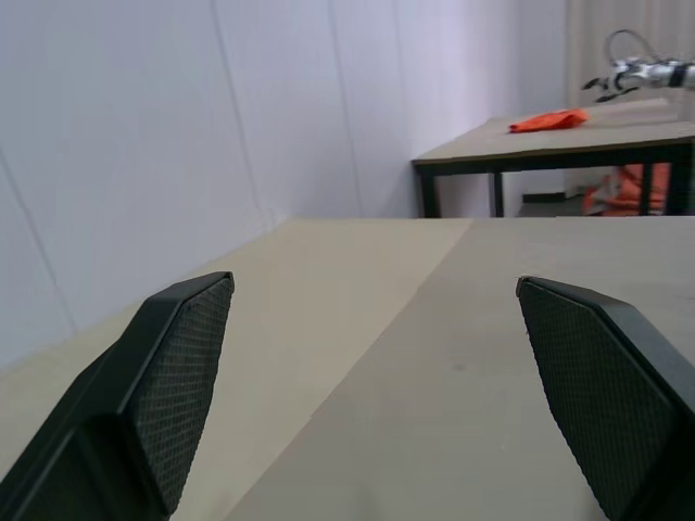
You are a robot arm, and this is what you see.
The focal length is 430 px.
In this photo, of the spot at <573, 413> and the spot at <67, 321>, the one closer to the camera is the spot at <573, 413>.
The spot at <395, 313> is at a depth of 44.6 centimetres.
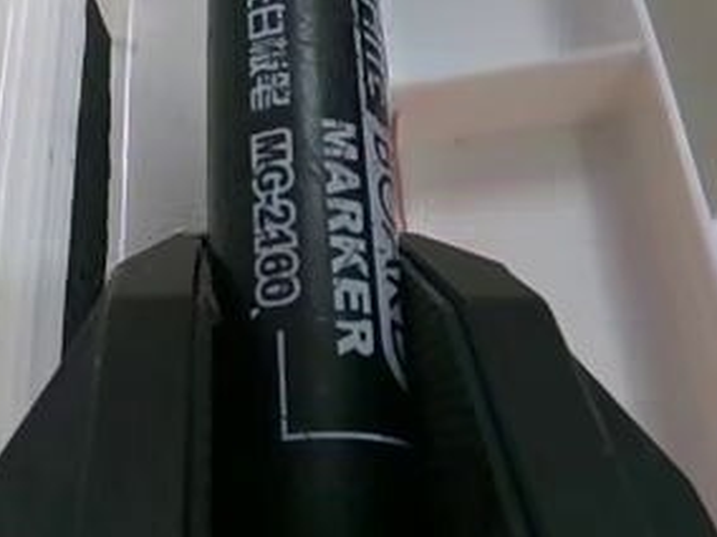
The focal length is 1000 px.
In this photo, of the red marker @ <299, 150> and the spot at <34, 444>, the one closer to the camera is the spot at <34, 444>.
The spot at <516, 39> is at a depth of 15.2 centimetres.
